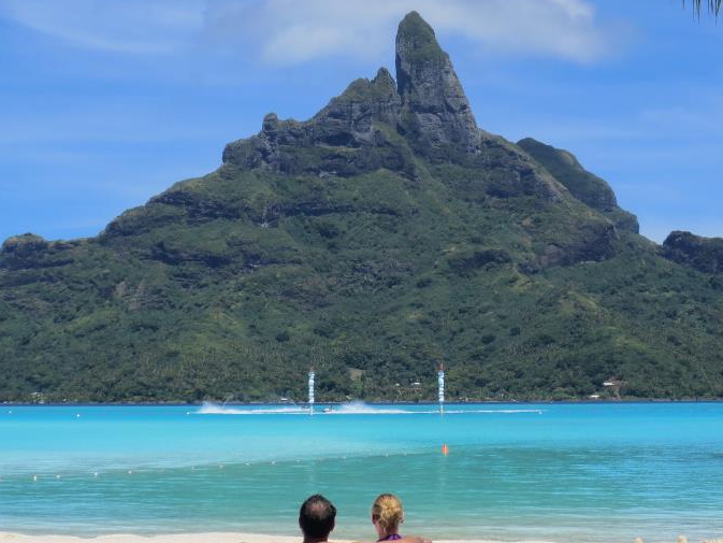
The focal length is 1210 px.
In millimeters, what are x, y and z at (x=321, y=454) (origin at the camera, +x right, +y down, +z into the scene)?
(-2170, 9962, 66001)

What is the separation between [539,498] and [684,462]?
22.9 metres

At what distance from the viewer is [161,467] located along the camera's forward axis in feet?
173

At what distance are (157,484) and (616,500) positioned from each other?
16.0m

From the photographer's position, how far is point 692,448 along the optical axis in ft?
233

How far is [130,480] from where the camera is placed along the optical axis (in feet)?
144

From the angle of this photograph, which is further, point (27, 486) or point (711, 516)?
point (27, 486)

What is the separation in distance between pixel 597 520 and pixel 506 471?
21703mm

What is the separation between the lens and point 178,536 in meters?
21.8

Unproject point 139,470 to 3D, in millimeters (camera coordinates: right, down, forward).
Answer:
(-9204, 8225, 49978)

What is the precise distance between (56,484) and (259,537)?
19.6 meters

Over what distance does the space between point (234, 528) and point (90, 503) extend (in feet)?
26.7

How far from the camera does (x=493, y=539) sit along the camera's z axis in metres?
24.0

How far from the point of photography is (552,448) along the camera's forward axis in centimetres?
7230

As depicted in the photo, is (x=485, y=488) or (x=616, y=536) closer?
(x=616, y=536)

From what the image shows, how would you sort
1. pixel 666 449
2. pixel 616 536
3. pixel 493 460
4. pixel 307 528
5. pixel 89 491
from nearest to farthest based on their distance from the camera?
pixel 307 528 < pixel 616 536 < pixel 89 491 < pixel 493 460 < pixel 666 449

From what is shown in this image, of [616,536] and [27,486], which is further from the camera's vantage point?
[27,486]

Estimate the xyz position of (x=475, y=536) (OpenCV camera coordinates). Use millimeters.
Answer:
(2323, 5394, 24729)

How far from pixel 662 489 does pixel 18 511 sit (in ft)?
65.1

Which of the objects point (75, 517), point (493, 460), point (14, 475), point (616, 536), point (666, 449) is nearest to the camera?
point (616, 536)

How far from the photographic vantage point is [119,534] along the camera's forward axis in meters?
23.1

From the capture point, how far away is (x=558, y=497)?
35332 mm

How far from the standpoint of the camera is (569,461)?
186 feet
